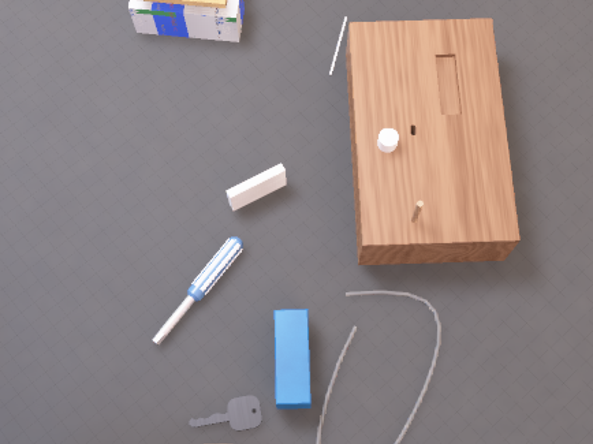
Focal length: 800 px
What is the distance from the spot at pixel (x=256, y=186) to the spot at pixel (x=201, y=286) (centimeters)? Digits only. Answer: 10.2
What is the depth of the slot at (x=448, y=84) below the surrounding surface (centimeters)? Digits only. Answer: 0.5
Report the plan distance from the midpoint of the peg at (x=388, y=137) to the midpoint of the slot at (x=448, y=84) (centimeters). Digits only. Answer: 8.2
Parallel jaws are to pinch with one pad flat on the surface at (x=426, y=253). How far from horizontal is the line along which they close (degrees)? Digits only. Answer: 0
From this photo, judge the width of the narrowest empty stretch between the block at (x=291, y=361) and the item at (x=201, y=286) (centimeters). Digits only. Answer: 6.2
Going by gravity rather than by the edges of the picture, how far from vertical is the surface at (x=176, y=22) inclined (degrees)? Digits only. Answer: 0
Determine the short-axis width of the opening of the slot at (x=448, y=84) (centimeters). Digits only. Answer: 1.8
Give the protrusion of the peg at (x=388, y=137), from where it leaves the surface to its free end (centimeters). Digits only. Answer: 1.3
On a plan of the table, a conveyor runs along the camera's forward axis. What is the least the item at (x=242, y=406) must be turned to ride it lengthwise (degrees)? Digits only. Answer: 81
